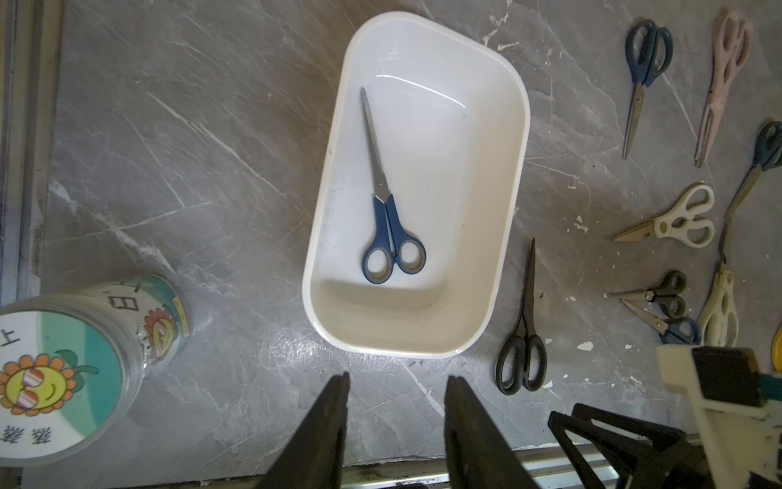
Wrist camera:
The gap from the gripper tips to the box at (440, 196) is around 22.1 centimetres.
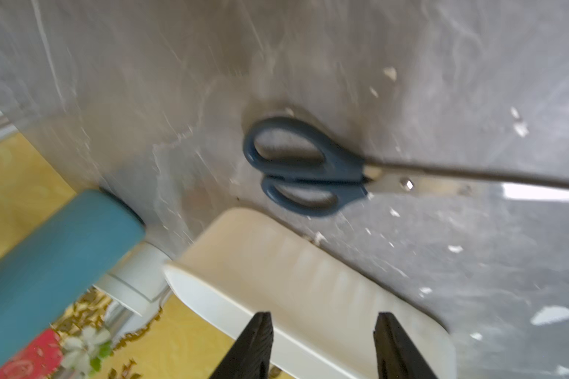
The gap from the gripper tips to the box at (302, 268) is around 8.9 centimetres.
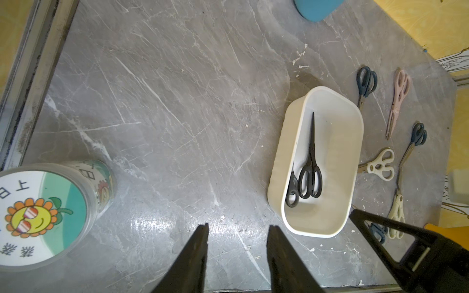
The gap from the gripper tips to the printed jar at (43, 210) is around 17.1 centimetres.
